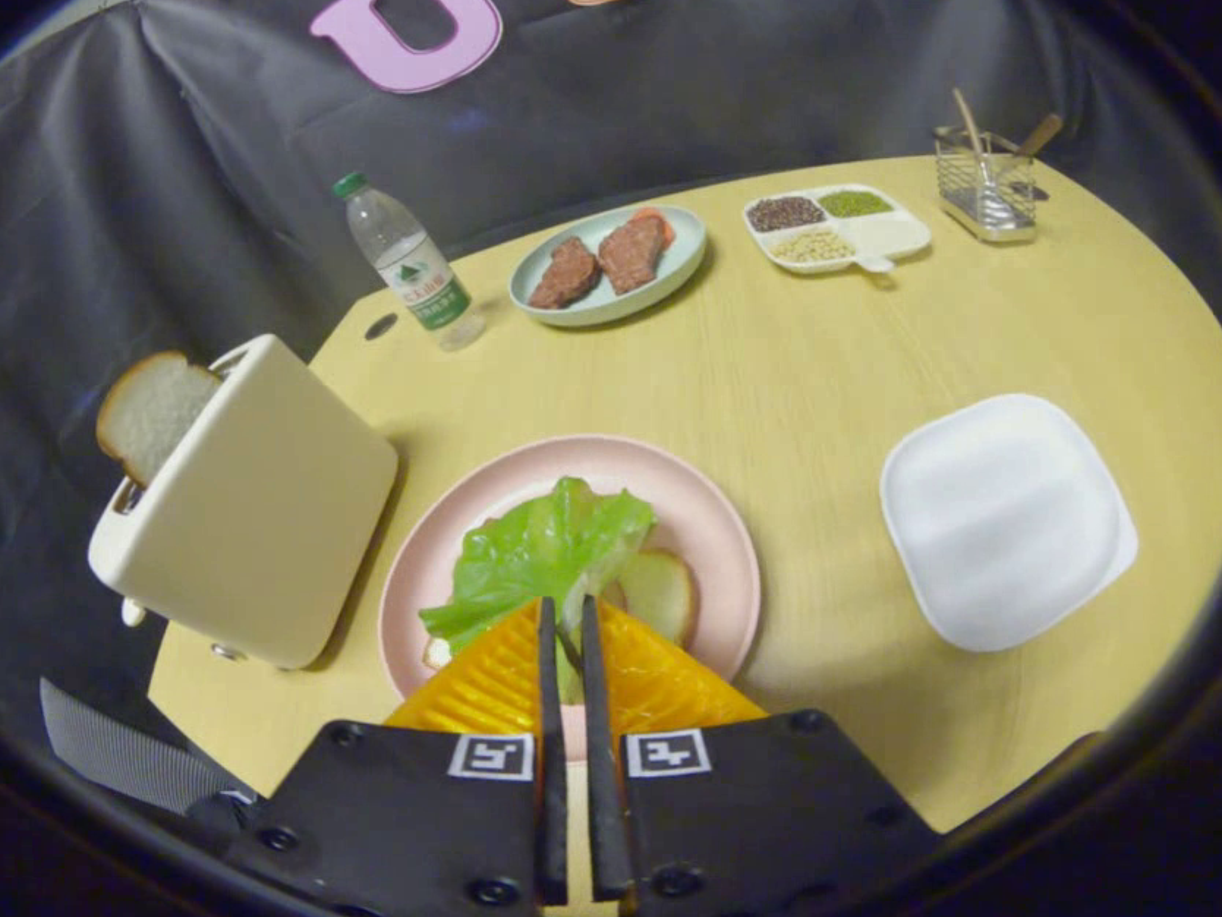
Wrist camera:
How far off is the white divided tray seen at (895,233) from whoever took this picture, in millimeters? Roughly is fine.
330 millimeters
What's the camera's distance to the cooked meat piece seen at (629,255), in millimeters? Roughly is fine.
457 millimeters
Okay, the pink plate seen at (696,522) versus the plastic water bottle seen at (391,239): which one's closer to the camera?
the pink plate
